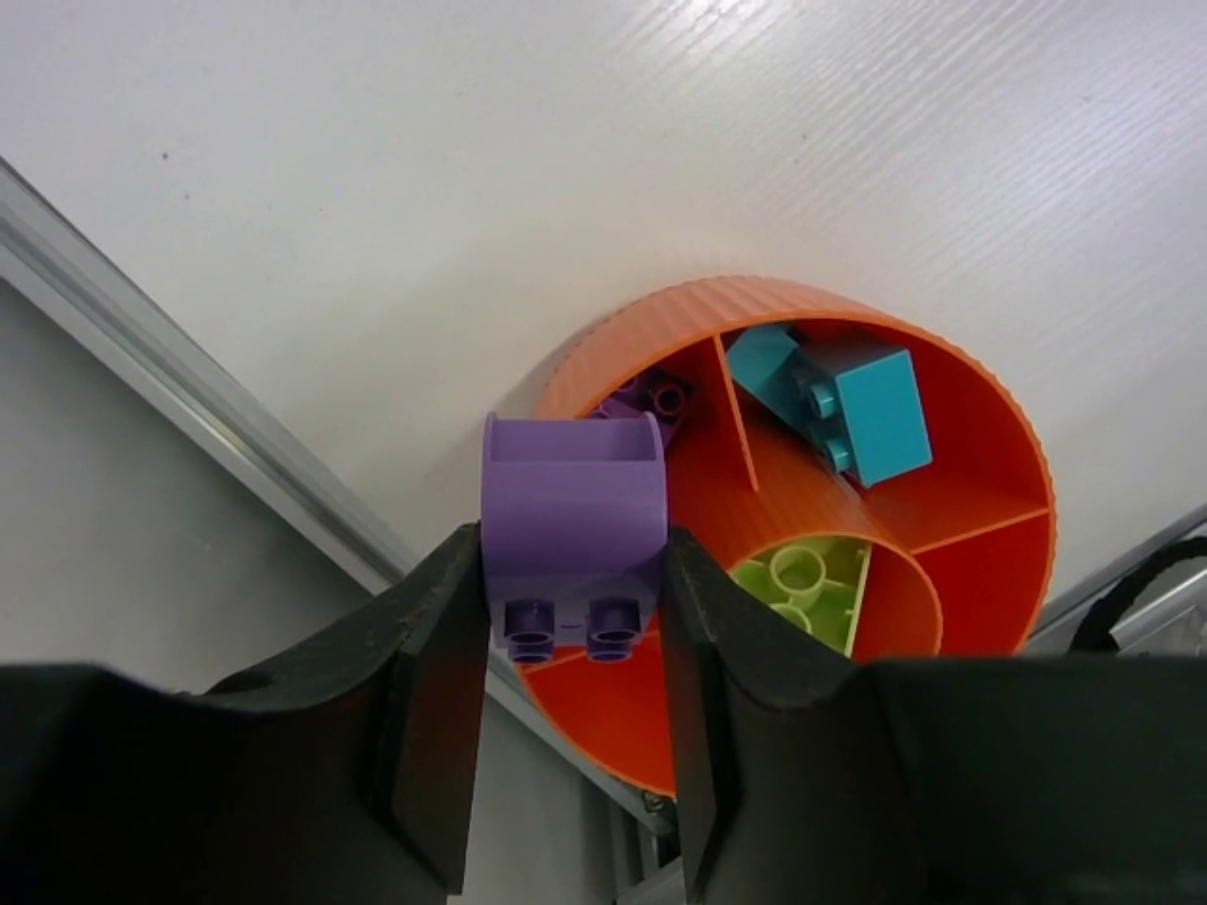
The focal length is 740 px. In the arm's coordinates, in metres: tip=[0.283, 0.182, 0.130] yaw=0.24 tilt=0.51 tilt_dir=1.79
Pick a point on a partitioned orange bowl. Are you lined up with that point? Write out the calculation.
Partitioned orange bowl: pixel (962, 528)
Spot straight below the gripper: (577, 545)
Gap right in the image ≈ 0.101 m
Gap up in the image ≈ -0.018 m, ignoring height (the point only appears above the landing spot because of the viewpoint)
Image right, in the arm's axes = (cos(yaw), sin(yaw)) = (cos(0.24), sin(0.24)) = (0.971, 0.238)
Image up, in the arm's axes = (-sin(yaw), cos(yaw)) = (-0.238, 0.971)
Move = gap right × image right + gap up × image up = 0.101 × (0.971, 0.238) + (-0.018) × (-0.238, 0.971) = (0.102, 0.007) m
Target = tip + move = (0.283, 0.182) + (0.102, 0.007) = (0.385, 0.189) m
Distance to move = √(0.102² + 0.007²) = 0.102 m
Lined up (within 0.02 m)? 0.102 ≥ 0.02, so no
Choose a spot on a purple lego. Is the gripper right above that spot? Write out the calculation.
Purple lego: pixel (572, 489)
Spot straight below the gripper: (577, 545)
Gap right in the image ≈ 0.000 m
Gap up in the image ≈ 0.017 m
Image right, in the arm's axes = (cos(yaw), sin(yaw)) = (cos(0.24), sin(0.24)) = (0.971, 0.238)
Image up, in the arm's axes = (-sin(yaw), cos(yaw)) = (-0.238, 0.971)
Move = gap right × image right + gap up × image up = 0.000 × (0.971, 0.238) + 0.017 × (-0.238, 0.971) = (-0.004, 0.017) m
Target = tip + move = (0.283, 0.182) + (-0.004, 0.017) = (0.279, 0.199) m
Distance to move = √((-0.004)² + 0.017²) = 0.017 m
Lined up (within 0.02 m)? 0.017 < 0.02, so yes
